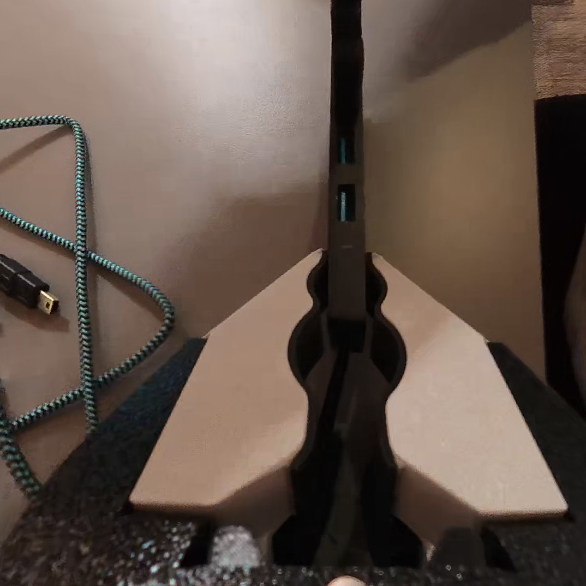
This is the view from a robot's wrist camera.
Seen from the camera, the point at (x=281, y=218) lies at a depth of 17 centimetres.
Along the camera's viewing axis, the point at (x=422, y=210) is 16 centimetres out.
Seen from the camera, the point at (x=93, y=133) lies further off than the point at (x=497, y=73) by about 3 centimetres.
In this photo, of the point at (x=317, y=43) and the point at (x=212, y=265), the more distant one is the point at (x=317, y=43).
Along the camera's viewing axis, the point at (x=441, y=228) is 16 centimetres out.
